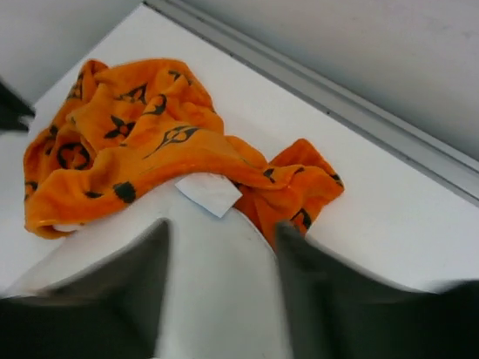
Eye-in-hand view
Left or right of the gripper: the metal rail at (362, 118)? Hmm, right.
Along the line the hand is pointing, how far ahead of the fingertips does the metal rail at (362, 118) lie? Looks like 283 mm.
